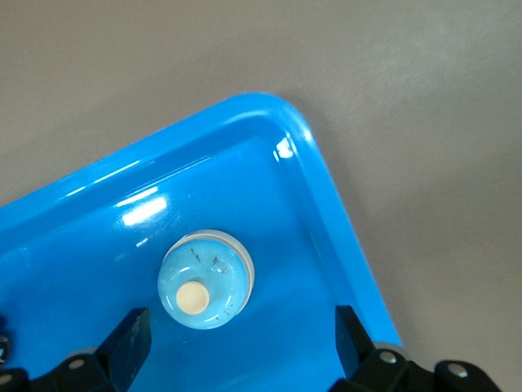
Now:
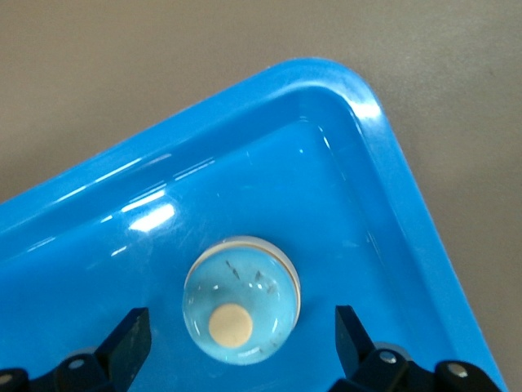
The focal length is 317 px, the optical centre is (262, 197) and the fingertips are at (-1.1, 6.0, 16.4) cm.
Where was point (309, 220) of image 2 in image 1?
[261, 217]
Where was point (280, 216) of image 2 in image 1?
[238, 213]
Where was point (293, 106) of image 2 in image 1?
[247, 128]
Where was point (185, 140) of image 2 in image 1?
[162, 153]
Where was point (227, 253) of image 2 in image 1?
[193, 243]
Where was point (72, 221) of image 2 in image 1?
[73, 214]
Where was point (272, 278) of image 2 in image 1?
[227, 262]
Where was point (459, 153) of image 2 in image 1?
[381, 167]
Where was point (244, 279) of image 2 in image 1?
[204, 262]
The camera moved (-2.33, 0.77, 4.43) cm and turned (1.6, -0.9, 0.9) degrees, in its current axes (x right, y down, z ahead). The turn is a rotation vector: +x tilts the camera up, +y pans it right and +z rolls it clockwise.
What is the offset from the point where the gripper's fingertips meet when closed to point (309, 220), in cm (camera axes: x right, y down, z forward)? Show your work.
In image 1: (261, 217)
Lens distortion: small
With the camera's turn undone = (261, 217) rotated by (-1.6, 0.9, -0.9) degrees = (266, 226)
Shift in x = 266 - 309 = -43 px
Pixels from centre = 266 - 262 = 4 px
Depth = (focal length * move right - pixels from centre * move ahead) / shift = (317 * (-2.33) - 4 * 4.43) / (-43) = (-738.61 - 17.72) / (-43) = -756.33 / (-43) = 17.6 cm
Right of the camera = (x - centre x) * depth / focal length = (309 - 262) * 17.6 / 317 = 2.6 cm
Down from the camera = (y - centre y) * depth / focal length = (220 - 197) * 17.6 / 317 = 1.3 cm
From the fingertips = (right, down, depth) - fingertips = (2.6, 1.3, 17.6) - (-1.1, 6.0, 16.4) = (3.7, -4.7, 1.2) cm
Between the fingers? no
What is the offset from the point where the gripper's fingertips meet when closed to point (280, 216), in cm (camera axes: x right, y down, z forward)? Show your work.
In image 1: (238, 213)
Lens distortion: small
With the camera's turn undone = (238, 213) rotated by (-1.6, 0.9, -0.9) degrees = (243, 222)
Shift in x = 243 - 280 = -37 px
Pixels from centre = 243 - 262 = -19 px
Depth = (focal length * move right - pixels from centre * move ahead) / shift = (317 * (-2.33) - (-19) * 4.43) / (-37) = (-738.61 - (-84.17)) / (-37) = -654.44 / (-37) = 17.7 cm
Right of the camera = (x - centre x) * depth / focal length = (280 - 262) * 17.7 / 317 = 1.0 cm
Down from the camera = (y - centre y) * depth / focal length = (216 - 197) * 17.7 / 317 = 1.1 cm
From the fingertips = (right, down, depth) - fingertips = (1.0, 1.1, 17.7) - (-1.1, 6.0, 16.4) = (2.1, -4.9, 1.3) cm
Between the fingers? no
